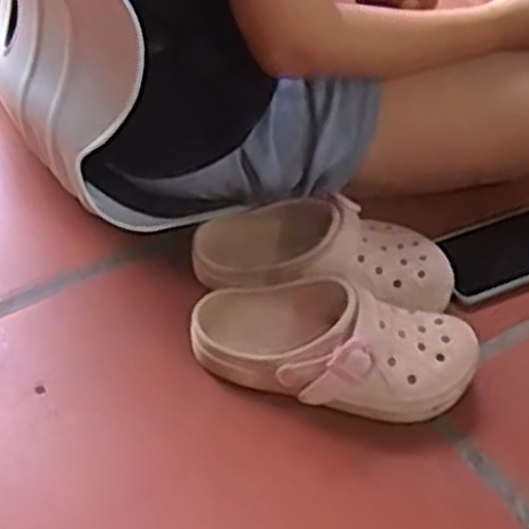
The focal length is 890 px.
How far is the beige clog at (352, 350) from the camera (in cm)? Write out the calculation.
Edges: (195, 305), (471, 382)
Real size ≈ 25.2 cm
Size in pixels = sqrt((471 - 195)^2 + (382 - 305)^2) = 287 px
Distance = focal length * real size / size in pixels = 890 * 25.2 / 287 = 78.1 cm
